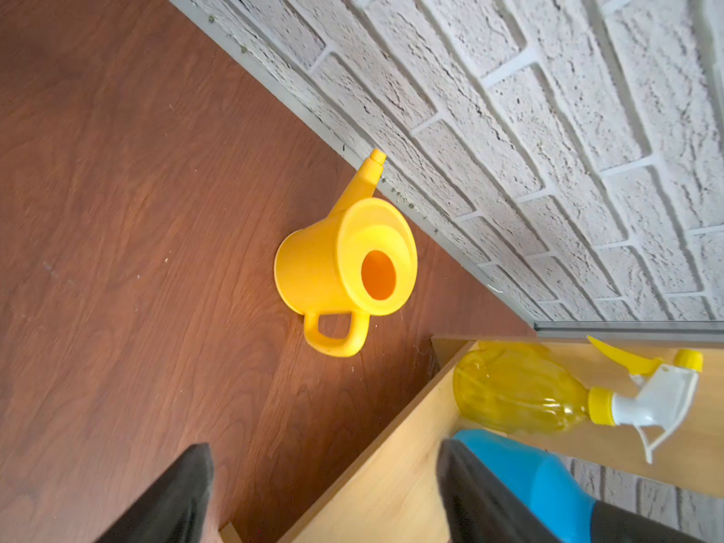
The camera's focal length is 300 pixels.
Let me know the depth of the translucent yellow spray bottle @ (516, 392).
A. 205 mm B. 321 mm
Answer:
B.
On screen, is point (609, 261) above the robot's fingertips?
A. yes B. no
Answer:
A.
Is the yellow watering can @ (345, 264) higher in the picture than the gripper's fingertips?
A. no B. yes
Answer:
B.
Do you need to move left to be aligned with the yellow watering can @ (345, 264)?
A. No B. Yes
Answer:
A.
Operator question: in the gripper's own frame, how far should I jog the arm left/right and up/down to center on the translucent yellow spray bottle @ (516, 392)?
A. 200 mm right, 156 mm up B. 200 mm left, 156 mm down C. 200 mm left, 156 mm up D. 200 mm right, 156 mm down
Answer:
D.
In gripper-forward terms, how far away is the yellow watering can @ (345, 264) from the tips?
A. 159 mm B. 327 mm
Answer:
A.
